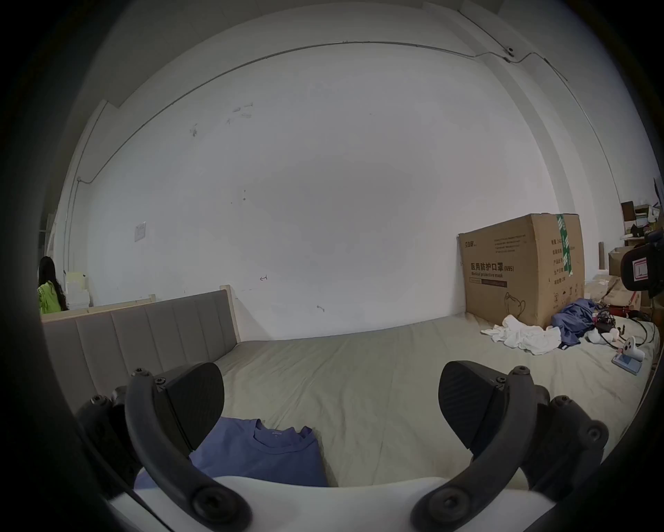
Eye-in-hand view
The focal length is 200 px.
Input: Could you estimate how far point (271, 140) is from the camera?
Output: ~1160 mm
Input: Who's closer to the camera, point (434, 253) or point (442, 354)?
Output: Point (442, 354)
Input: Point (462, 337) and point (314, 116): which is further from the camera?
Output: Point (314, 116)
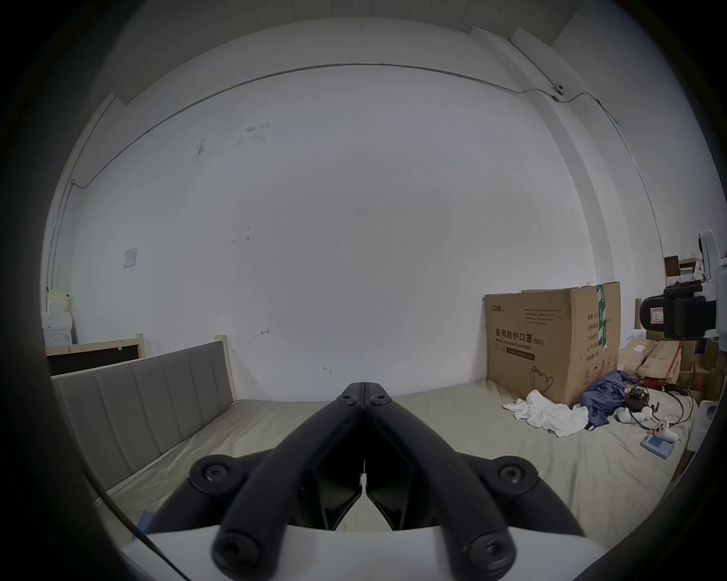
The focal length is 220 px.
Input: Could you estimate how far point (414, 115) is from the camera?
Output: ~1182 mm
